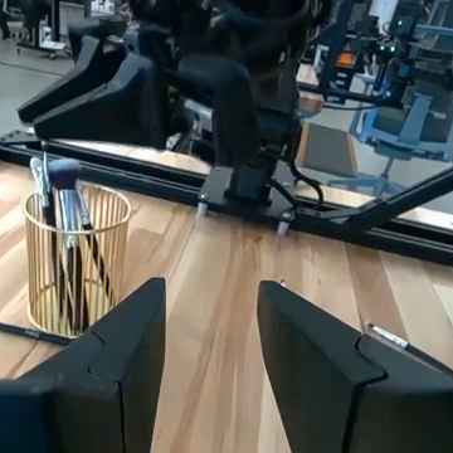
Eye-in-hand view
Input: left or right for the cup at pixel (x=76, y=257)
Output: left
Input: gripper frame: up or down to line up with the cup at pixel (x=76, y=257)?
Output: down
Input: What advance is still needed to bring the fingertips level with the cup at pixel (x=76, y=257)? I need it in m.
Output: 0.18 m
